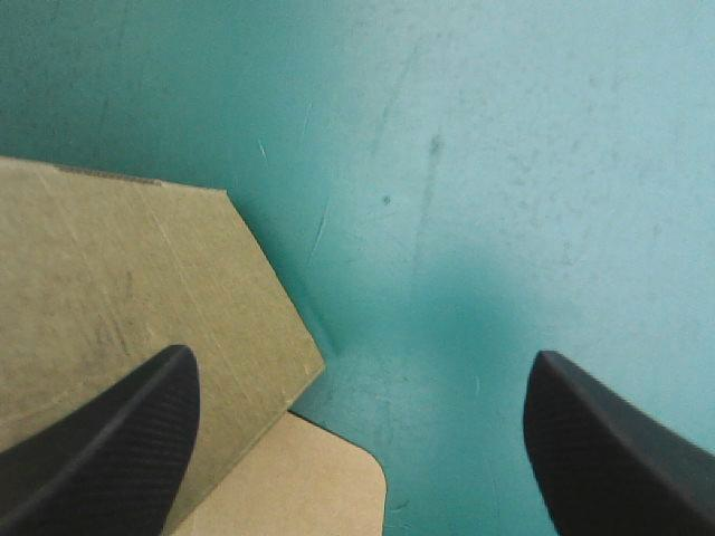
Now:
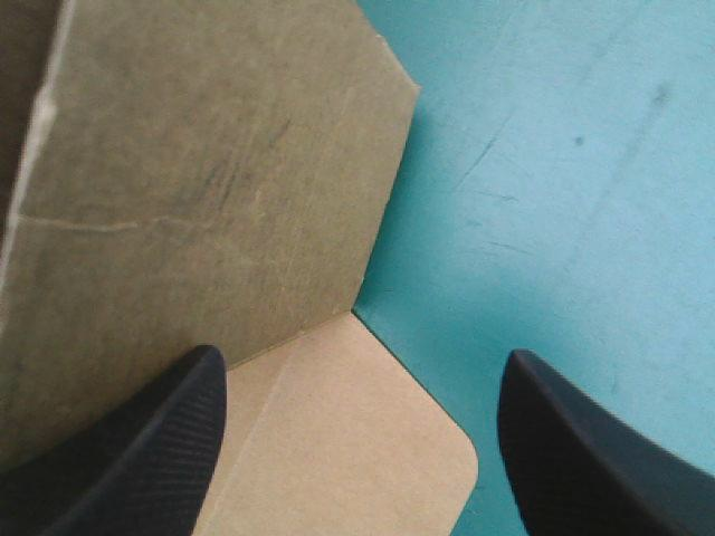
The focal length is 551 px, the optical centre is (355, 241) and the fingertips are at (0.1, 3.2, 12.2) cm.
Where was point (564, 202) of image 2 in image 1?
[392, 251]
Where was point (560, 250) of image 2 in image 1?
[402, 290]
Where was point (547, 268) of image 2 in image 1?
[397, 308]
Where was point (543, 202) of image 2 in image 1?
[377, 256]
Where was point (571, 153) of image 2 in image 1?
[384, 211]
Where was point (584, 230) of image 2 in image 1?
[414, 268]
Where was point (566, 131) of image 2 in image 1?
[375, 195]
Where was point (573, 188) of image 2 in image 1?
[395, 237]
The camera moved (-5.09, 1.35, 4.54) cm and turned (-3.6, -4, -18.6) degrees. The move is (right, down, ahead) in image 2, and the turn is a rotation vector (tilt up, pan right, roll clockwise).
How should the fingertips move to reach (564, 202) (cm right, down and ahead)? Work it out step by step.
Match in image 1: (392, 251)
Lens distortion: small
With the camera's turn undone = (392, 251) rotated by (3.6, 4, 18.6) degrees = (431, 234)
Parallax in x = 431 - 564 = -133 px
Pixels from centre = 431 - 355 = 76 px
Depth = (focal length * move right - pixels from centre * move ahead) / parallax = (551 * (-5.09) - 76 * 4.54) / (-133) = (-2804.59 - 345.04) / (-133) = -3149.63 / (-133) = 23.7 cm
Right of the camera = (x - centre x) * depth / focal length = (564 - 355) * 23.7 / 551 = 9.0 cm
Down from the camera = (y - centre y) * depth / focal length = (202 - 241) * 23.7 / 551 = -1.7 cm
From the fingertips = (right, down, depth) - fingertips = (9.0, -1.7, 23.7) - (0.1, 3.2, 12.2) = (8.9, -4.9, 11.5) cm
Would the fingertips close on that exact spot? no
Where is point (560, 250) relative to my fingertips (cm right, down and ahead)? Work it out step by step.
Match in image 1: (402, 290)
Lens distortion: small
With the camera's turn undone = (402, 290) rotated by (3.6, 4, 18.6) degrees = (427, 275)
Parallax in x = 427 - 560 = -133 px
Pixels from centre = 427 - 355 = 72 px
Depth = (focal length * move right - pixels from centre * move ahead) / parallax = (551 * (-5.09) - 72 * 4.54) / (-133) = (-2804.59 - 326.88) / (-133) = -3131.47 / (-133) = 23.5 cm
Right of the camera = (x - centre x) * depth / focal length = (560 - 355) * 23.5 / 551 = 8.7 cm
Down from the camera = (y - centre y) * depth / focal length = (250 - 241) * 23.5 / 551 = 0.4 cm
From the fingertips = (right, down, depth) - fingertips = (8.7, 0.4, 23.5) - (0.1, 3.2, 12.2) = (8.6, -2.8, 11.3) cm
Would the fingertips close on that exact spot? no
